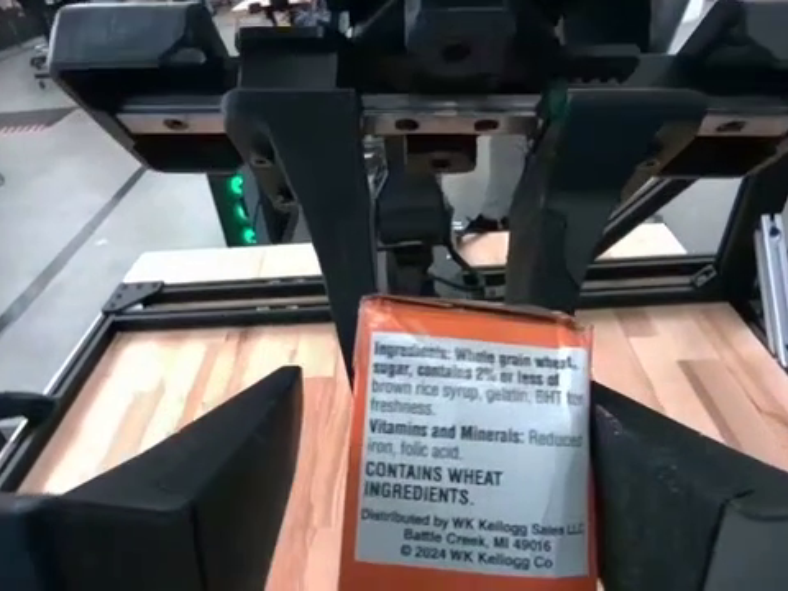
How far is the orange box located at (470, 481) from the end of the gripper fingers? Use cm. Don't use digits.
Three centimetres.
